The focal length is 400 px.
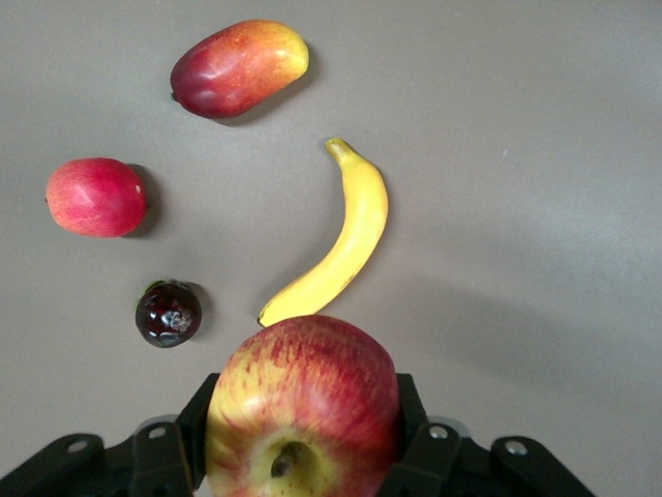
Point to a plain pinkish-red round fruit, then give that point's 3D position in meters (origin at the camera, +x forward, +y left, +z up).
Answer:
(96, 198), at (0.343, 0.205, 0.047)

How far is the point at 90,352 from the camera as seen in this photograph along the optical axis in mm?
441

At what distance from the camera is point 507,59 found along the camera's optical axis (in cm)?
35.1

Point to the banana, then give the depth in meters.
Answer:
(344, 234), 0.357 meters

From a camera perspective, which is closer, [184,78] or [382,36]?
[184,78]

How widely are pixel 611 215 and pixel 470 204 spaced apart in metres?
0.128

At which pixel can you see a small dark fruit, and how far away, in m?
(168, 314), 0.370 m

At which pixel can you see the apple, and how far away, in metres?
[302,405], 0.122 metres

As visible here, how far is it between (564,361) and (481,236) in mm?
149

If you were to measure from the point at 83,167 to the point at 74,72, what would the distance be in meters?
0.119

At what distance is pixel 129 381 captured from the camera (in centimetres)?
44.2

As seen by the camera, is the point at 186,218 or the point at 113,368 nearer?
the point at 186,218

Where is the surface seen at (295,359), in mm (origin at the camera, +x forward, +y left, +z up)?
(131, 13, -35)

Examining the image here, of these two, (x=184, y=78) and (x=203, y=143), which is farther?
(x=203, y=143)

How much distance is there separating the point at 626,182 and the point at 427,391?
26.9cm

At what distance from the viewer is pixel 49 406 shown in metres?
0.458

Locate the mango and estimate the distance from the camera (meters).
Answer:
(239, 67), 0.323 meters

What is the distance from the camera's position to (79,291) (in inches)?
16.93

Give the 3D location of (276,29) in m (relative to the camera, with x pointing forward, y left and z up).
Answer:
(0.323, 0.047, 0.181)

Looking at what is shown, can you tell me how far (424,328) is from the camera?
1.304ft

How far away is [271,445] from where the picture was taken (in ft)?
0.406

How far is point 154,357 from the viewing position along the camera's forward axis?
0.434m
